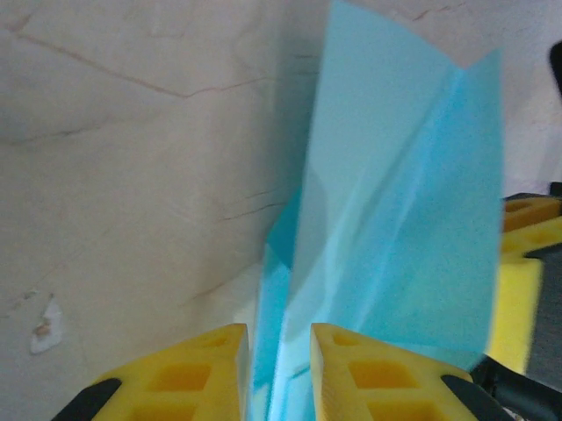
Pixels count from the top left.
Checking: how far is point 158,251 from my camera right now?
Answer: Looks like 80 millimeters.
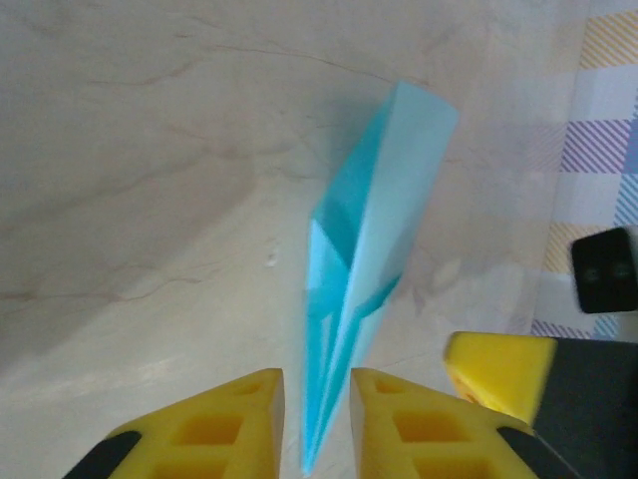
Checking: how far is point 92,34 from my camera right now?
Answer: Looks like 106 millimeters.
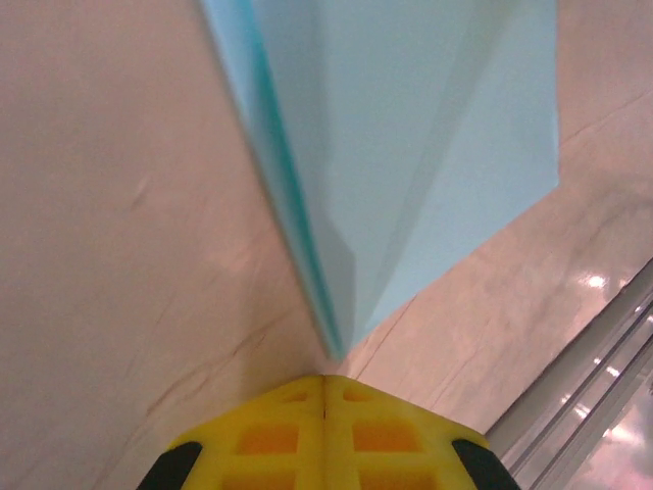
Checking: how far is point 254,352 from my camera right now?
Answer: Looks like 82 millimeters.
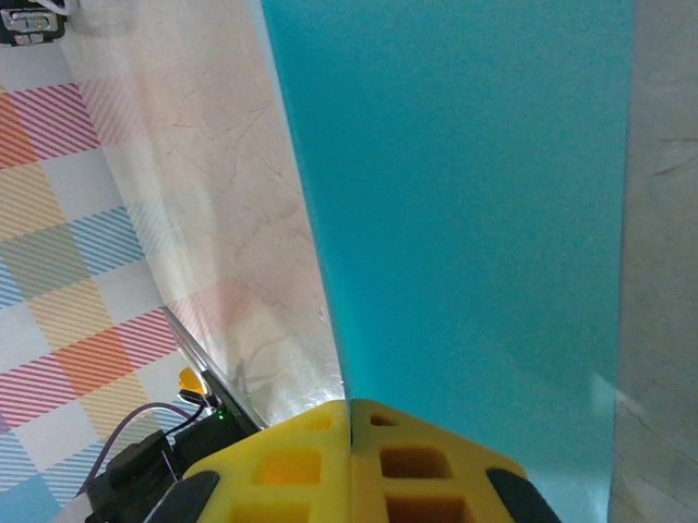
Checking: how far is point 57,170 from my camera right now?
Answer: Looks like 579 millimeters.
